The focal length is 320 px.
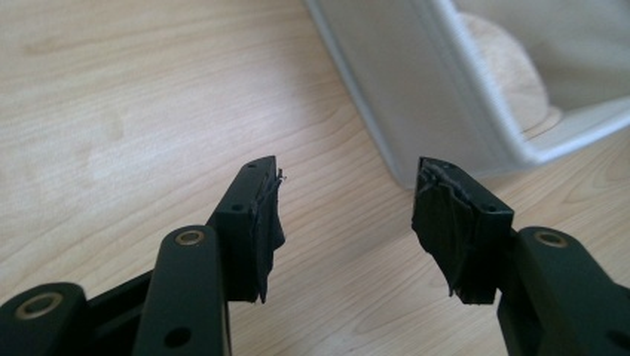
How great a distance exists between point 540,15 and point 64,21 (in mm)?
266

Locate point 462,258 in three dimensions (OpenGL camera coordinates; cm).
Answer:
(3.6, -2.0, -7.9)

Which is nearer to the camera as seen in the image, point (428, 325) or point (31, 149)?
point (31, 149)

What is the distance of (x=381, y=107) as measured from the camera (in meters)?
0.19

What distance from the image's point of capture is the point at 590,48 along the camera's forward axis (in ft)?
0.54

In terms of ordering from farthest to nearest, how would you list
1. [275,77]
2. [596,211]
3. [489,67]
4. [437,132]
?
[596,211] > [275,77] > [489,67] > [437,132]

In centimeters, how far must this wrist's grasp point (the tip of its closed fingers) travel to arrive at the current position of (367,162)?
10.1

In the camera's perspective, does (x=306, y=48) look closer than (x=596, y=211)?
Yes

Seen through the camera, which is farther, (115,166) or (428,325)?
(428,325)

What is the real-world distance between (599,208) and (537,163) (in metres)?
0.19

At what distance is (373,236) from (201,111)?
0.424ft

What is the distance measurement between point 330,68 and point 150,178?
128mm

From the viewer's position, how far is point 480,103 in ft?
0.40

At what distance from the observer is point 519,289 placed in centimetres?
7.0

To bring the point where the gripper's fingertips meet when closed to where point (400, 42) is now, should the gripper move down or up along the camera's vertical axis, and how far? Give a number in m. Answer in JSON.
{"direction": "up", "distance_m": 0.063}

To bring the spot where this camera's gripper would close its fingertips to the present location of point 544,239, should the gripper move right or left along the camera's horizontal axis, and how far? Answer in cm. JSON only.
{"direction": "right", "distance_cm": 4.1}

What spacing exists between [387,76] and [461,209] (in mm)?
106

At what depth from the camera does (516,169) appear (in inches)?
4.95

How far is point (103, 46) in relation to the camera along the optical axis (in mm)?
180

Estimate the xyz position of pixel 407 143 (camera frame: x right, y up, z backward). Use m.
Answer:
(0.051, 0.020, -0.179)

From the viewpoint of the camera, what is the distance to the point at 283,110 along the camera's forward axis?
199mm

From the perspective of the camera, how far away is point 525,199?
0.23 m

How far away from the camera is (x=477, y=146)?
0.13 meters

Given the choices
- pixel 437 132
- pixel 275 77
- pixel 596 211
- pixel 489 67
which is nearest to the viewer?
pixel 437 132

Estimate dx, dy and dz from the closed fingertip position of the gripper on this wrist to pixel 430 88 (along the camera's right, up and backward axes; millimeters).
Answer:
(41, 42, -30)

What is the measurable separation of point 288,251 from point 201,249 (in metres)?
0.13

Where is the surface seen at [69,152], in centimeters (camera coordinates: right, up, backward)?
(-13.1, 1.4, -17.1)
